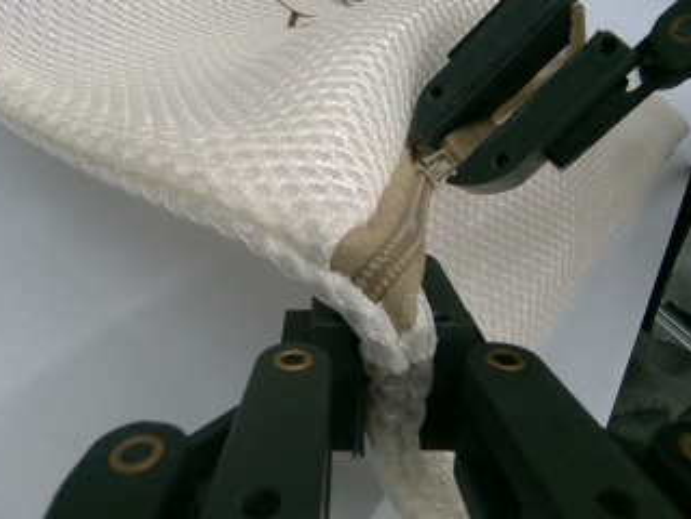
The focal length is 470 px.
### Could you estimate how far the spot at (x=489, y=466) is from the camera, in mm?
65 mm

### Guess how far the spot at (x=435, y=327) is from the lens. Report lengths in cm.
7.6 cm

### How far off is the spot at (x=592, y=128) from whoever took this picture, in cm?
9.4 cm

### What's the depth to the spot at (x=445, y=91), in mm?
92 mm

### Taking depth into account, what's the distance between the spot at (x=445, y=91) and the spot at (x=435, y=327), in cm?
4.7 cm

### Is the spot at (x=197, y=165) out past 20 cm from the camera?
no

